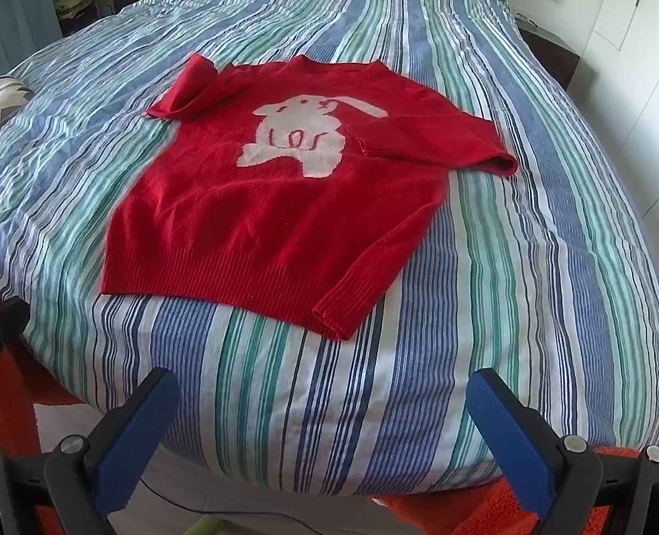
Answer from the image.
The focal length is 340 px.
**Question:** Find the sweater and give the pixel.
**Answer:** [273, 220]

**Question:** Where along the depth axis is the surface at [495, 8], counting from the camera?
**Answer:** 104.2 centimeters.

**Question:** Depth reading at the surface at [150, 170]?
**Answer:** 35.8 centimeters.

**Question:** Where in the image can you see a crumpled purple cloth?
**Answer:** Not in this picture.

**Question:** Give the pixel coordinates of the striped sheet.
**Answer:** [510, 253]

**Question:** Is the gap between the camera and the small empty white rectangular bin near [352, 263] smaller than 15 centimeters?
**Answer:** No small empty white rectangular bin in this image.

